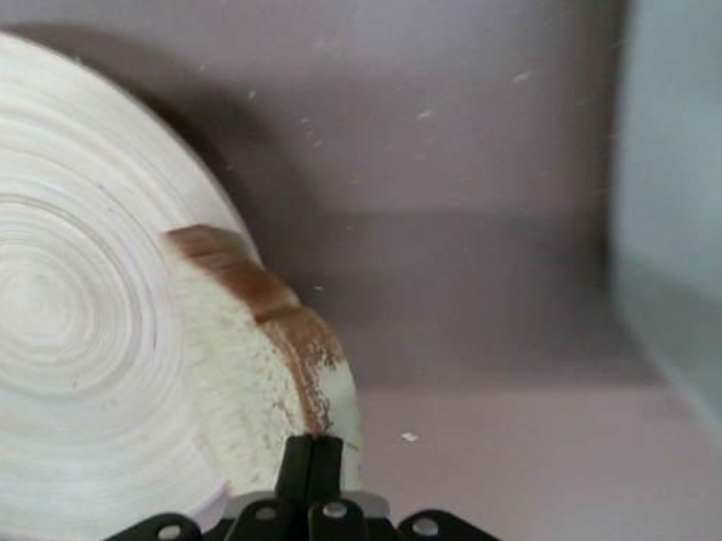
Operator: If I drew a straight line from the surface at <445, 110> to the surface at <208, 222>, how long would it be? I need it in cm. Round it.
Robot: approx. 13 cm
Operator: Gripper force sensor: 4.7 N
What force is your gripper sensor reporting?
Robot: My gripper force sensor is reporting 4.7 N.
Operator: Of the two, the surface at <691, 233> and the surface at <529, 308>, which is closest to the camera?
Robot: the surface at <691, 233>
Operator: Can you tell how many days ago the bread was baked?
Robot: No, I can't tell from a photo when the bread was baked.
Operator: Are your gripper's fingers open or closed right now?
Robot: My gripper looks closed, with its fingers together.
Operator: Is the camera closer to the slice @ <263, 384> than to the surface at <287, 84>?
Robot: yes
Operator: At what distance from the camera does the surface at <643, 432> appear? I need it in cm. Round it.
Robot: approx. 33 cm
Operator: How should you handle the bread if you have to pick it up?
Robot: I should grip it gently, because bread is soft and could be squashed or torn.
